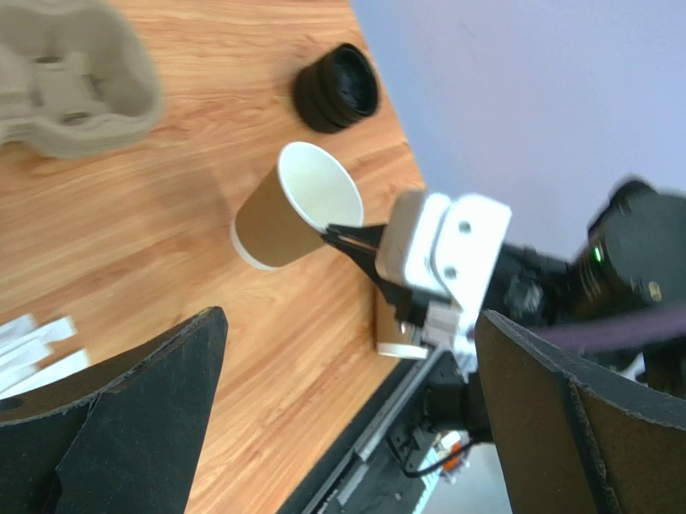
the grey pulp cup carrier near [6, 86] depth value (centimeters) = 28.2
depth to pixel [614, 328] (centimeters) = 19.8
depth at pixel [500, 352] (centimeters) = 12.3
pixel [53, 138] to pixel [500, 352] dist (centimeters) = 31.0
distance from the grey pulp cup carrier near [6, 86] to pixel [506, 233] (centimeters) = 72.3
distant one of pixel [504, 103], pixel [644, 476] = pixel [504, 103]
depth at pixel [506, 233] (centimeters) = 80.8
